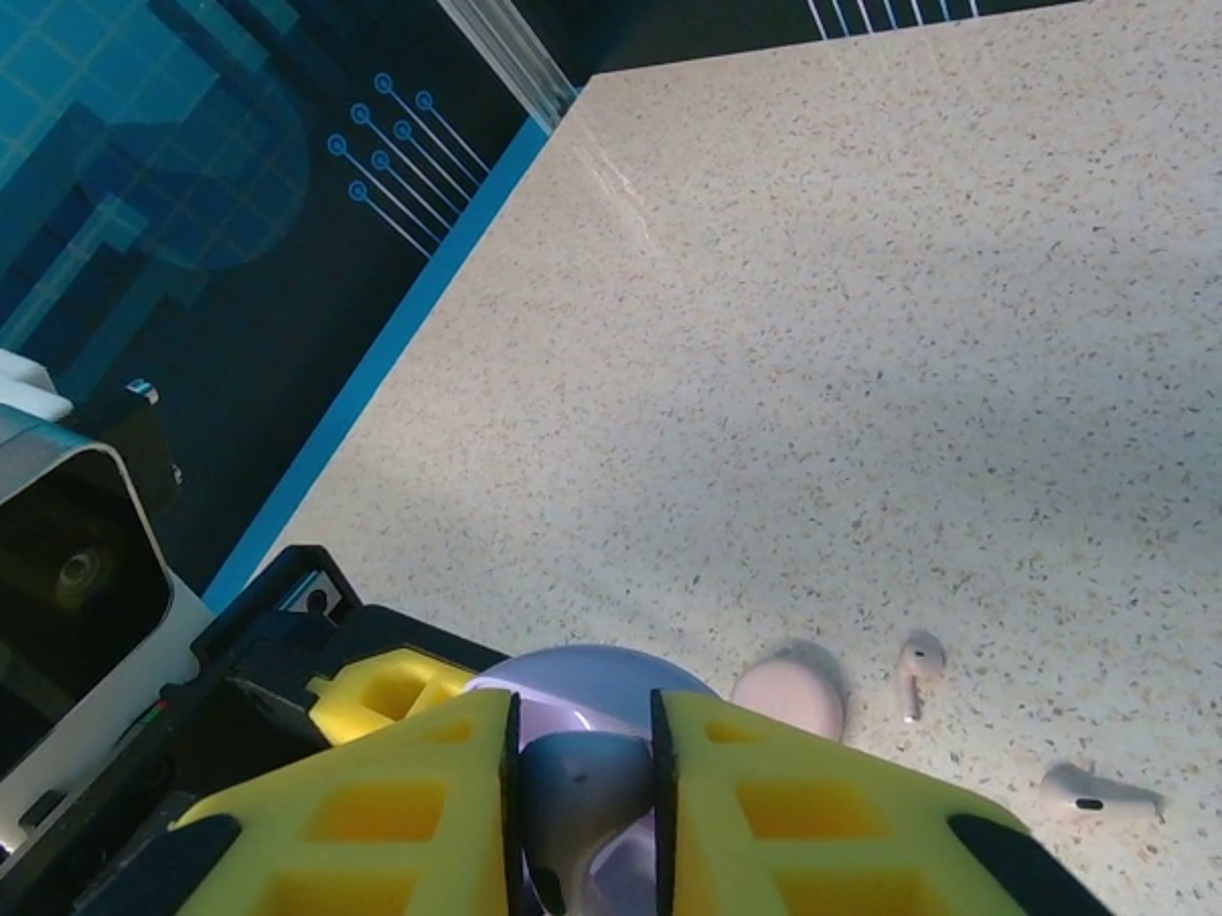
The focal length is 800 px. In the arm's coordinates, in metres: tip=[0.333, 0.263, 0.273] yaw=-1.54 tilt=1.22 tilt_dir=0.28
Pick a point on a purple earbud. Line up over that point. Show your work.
Purple earbud: pixel (582, 805)
Where the gripper would land: (588, 732)
Gap right in the image: about 0.003 m
Gap up in the image: about -0.010 m
Image right, in the arm's axes = (cos(yaw), sin(yaw)) = (cos(-1.54), sin(-1.54)) = (0.031, -1.000)
Image up, in the arm's axes = (-sin(yaw), cos(yaw)) = (1.000, 0.031)
Move = gap right * image right + gap up * image up = 0.003 * (0.031, -1.000) + (-0.010) * (1.000, 0.031) = (-0.010, -0.003) m
New position = tip + move = (0.333, 0.263) + (-0.010, -0.003) = (0.323, 0.260) m
Length of the move = sqrt((-0.010)^2 + (-0.003)^2) = 0.010 m
Lined up before moving (within 0.02 m)? 0.010 < 0.02, so yes
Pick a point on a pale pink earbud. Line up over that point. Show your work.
Pale pink earbud: pixel (917, 673)
Where the gripper would land: (588, 732)
Gap right in the image: about -0.007 m, ignoring height (the point only appears right of the landing spot because of the viewpoint)
Gap up in the image: about 0.095 m
Image right, in the arm's axes = (cos(yaw), sin(yaw)) = (cos(-1.54), sin(-1.54)) = (0.031, -1.000)
Image up, in the arm's axes = (-sin(yaw), cos(yaw)) = (1.000, 0.031)
Move = gap right * image right + gap up * image up = -0.007 * (0.031, -1.000) + 0.095 * (1.000, 0.031) = (0.095, 0.010) m
New position = tip + move = (0.333, 0.263) + (0.095, 0.010) = (0.428, 0.273) m
Length of the move = sqrt(0.095^2 + 0.010^2) = 0.096 m
Lined up before moving (within 0.02 m)? 0.096 >= 0.02, so no
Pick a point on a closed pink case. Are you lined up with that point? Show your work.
Closed pink case: pixel (795, 694)
Where the gripper would land: (588, 732)
Gap right in the image: about -0.054 m, ignoring height (the point only appears right of the landing spot because of the viewpoint)
Gap up in the image: about 0.094 m
Image right, in the arm's axes = (cos(yaw), sin(yaw)) = (cos(-1.54), sin(-1.54)) = (0.031, -1.000)
Image up, in the arm's axes = (-sin(yaw), cos(yaw)) = (1.000, 0.031)
Move = gap right * image right + gap up * image up = -0.054 * (0.031, -1.000) + 0.094 * (1.000, 0.031) = (0.092, 0.057) m
New position = tip + move = (0.333, 0.263) + (0.092, 0.057) = (0.425, 0.320) m
Length of the move = sqrt(0.092^2 + 0.057^2) = 0.108 m
Lined up (within 0.02 m)? 0.108 >= 0.02, so no
